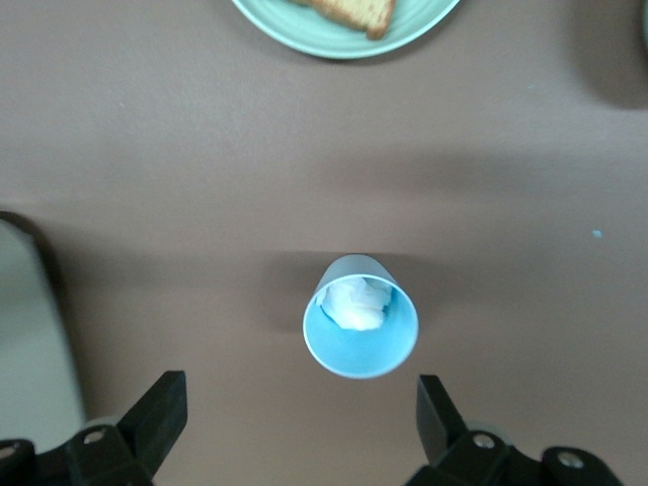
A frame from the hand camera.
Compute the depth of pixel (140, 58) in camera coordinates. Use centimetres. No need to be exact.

Close to 30 centimetres.

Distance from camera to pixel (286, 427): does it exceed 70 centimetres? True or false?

False.

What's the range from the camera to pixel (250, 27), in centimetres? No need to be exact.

29 centimetres.

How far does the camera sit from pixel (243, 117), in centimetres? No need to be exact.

Close to 31 centimetres.

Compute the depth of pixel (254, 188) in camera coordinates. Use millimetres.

Somewhere near 325 millimetres.

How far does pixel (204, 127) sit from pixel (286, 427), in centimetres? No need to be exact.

It comes to 29 centimetres.

